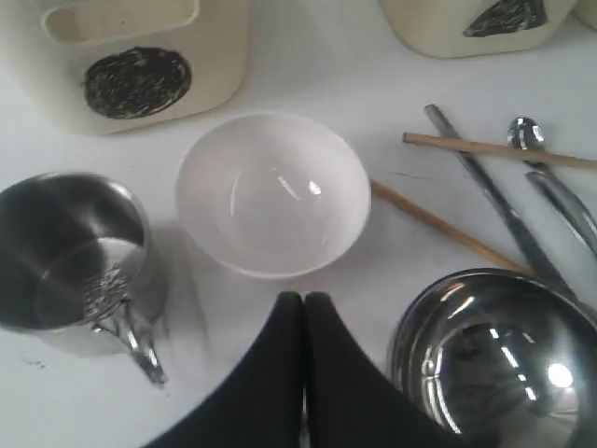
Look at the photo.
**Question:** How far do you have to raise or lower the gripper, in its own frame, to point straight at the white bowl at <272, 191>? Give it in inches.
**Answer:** Shift 1.4 inches down.

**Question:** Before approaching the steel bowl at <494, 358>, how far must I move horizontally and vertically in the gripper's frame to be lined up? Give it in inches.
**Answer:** You'd move 4.0 inches right and 3.5 inches down.

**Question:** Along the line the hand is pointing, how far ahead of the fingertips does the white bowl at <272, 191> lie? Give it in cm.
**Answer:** Roughly 21.1 centimeters ahead of the tips.

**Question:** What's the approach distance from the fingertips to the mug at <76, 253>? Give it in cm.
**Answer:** Approximately 15.6 centimeters.

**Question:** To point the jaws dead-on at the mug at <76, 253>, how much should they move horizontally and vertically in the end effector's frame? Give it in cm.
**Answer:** It's 13.8 centimeters left and 5.7 centimeters down.

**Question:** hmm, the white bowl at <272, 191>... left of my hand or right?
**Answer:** Confirmed: left.

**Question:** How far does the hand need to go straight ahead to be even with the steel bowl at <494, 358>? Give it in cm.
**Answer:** About 9.7 centimeters.

